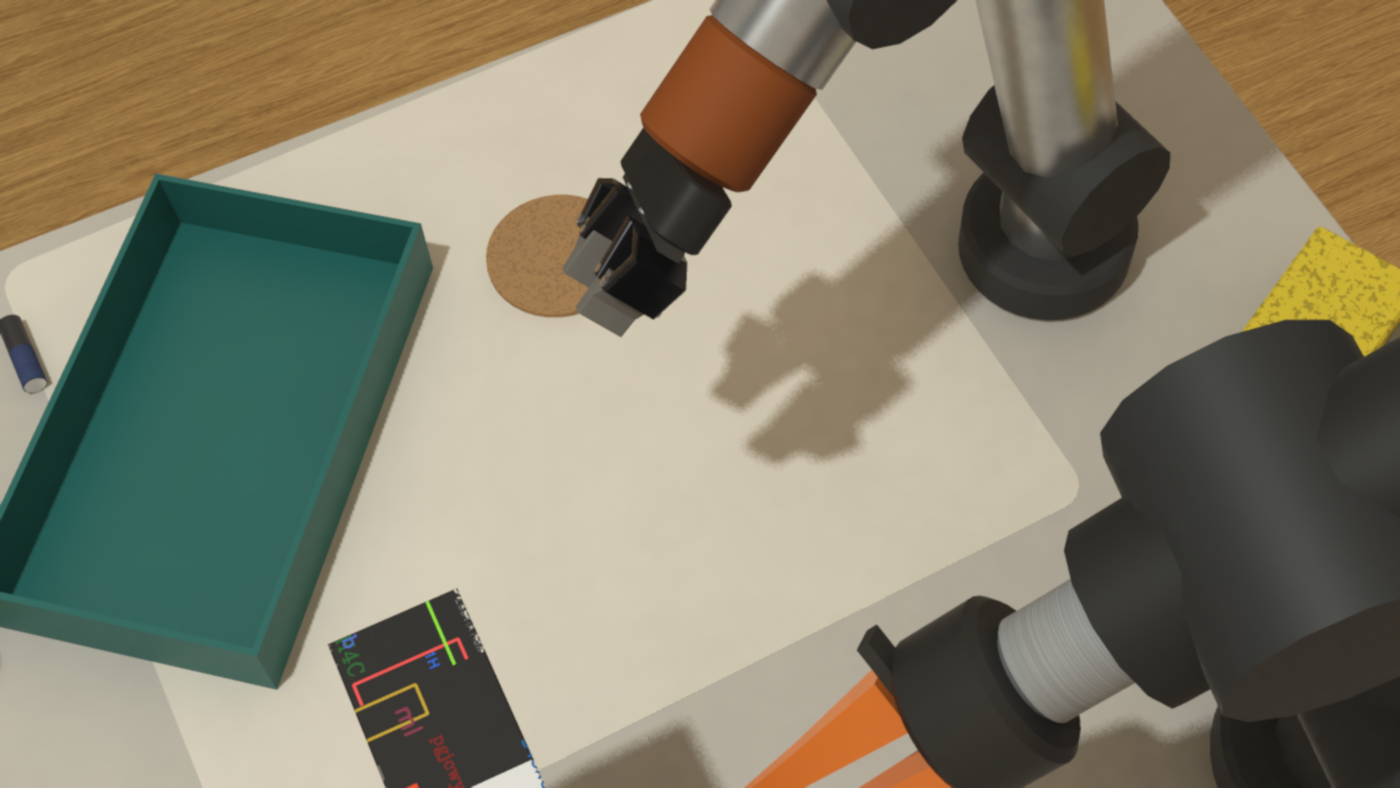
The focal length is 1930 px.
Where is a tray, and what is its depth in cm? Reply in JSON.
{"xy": [209, 429], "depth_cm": 111.6}
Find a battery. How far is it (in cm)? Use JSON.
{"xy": [22, 354], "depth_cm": 113.2}
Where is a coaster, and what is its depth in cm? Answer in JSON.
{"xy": [537, 256], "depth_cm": 116.7}
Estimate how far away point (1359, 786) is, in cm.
85.9
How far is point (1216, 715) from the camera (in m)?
1.00
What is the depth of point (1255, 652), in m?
0.64
